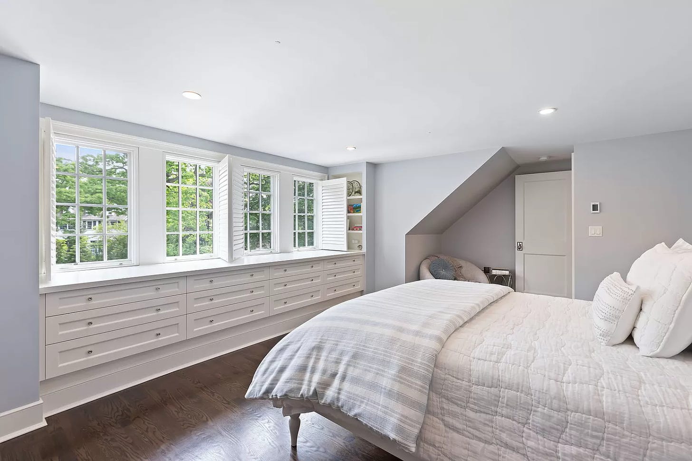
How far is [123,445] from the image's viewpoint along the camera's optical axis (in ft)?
6.08

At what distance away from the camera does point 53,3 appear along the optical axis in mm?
1440

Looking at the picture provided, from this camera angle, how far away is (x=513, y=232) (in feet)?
17.2

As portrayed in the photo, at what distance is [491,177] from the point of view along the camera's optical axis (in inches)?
186

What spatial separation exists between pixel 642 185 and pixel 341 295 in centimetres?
368

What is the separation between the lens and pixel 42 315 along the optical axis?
2.09 m

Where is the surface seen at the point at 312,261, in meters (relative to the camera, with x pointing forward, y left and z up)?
(4.07, 0.42, -0.39)

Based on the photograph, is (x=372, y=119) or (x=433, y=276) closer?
(x=372, y=119)

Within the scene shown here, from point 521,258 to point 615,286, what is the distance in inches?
150

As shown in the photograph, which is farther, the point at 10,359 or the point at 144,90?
the point at 144,90

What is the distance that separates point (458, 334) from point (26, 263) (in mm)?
2556

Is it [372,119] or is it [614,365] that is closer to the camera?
[614,365]

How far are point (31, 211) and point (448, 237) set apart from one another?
5522 millimetres

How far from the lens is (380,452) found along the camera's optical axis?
178cm

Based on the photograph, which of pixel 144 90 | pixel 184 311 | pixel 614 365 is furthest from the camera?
pixel 184 311

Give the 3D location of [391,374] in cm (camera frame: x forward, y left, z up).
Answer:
(140, -20, -63)

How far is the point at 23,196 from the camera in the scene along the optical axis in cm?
196

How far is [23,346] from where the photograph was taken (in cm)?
196

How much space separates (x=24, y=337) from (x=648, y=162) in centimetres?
552

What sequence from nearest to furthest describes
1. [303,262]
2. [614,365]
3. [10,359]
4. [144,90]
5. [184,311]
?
[614,365]
[10,359]
[144,90]
[184,311]
[303,262]

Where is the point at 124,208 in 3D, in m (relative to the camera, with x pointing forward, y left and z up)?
(3.16, 2.17, 0.21)

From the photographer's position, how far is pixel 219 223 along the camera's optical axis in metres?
3.79

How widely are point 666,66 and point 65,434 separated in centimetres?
429
